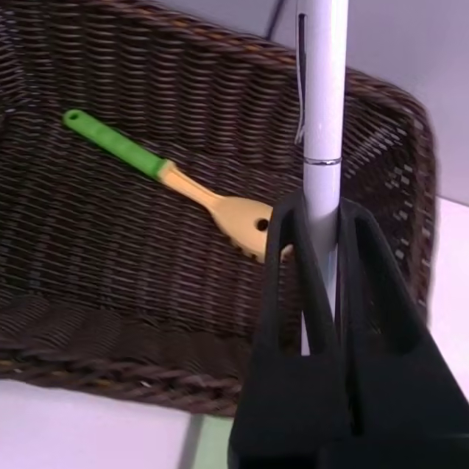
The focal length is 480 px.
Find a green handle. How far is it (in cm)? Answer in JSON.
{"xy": [80, 121], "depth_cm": 31.9}
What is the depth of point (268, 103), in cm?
30.2
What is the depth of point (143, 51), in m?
0.278
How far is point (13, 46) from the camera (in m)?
0.281
